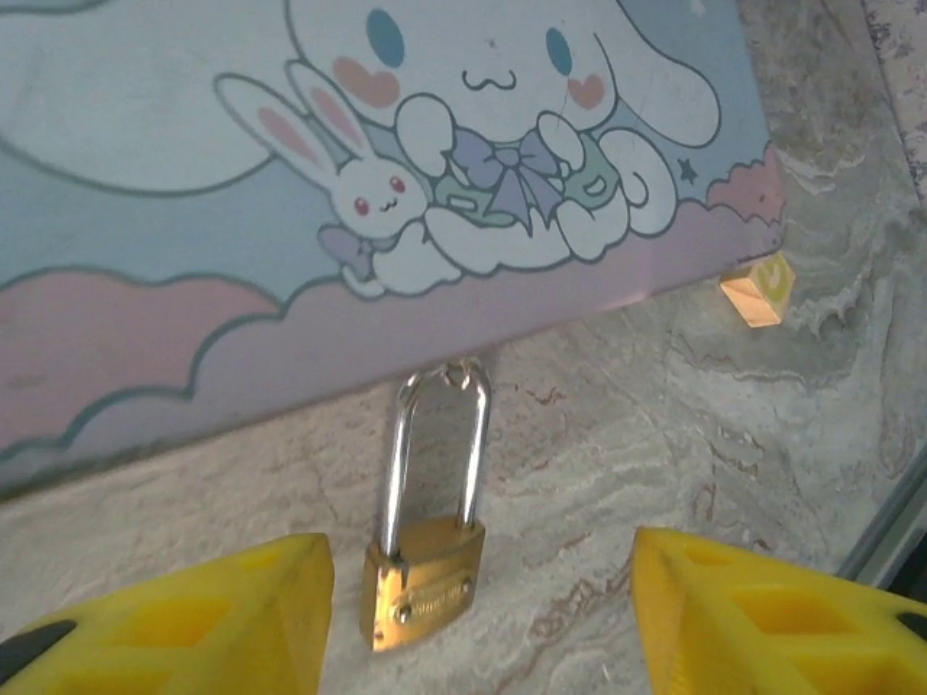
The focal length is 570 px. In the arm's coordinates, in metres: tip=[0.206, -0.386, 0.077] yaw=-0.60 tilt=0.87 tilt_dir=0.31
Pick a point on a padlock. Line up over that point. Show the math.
Padlock: at (420, 565)
Going straight down, the gripper lands at: (375, 537)
Offset right in the image ~ 0.010 m
Offset up in the image ~ -0.006 m
Image right, in the arm's axes = (cos(yaw), sin(yaw)) = (cos(-0.60), sin(-0.60)) = (0.825, -0.565)
Image up, in the arm's axes = (-sin(yaw), cos(yaw)) = (0.565, 0.825)
Move = offset right * image right + offset up * image up = 0.010 * (0.825, -0.565) + (-0.006) * (0.565, 0.825) = (0.005, -0.011) m
New position = tip + move = (0.206, -0.386) + (0.005, -0.011) = (0.211, -0.397) m
Distance to move = sqrt(0.005**2 + (-0.011)**2) = 0.012 m
Already lined up (within 0.02 m)? 0.012 < 0.02, so yes
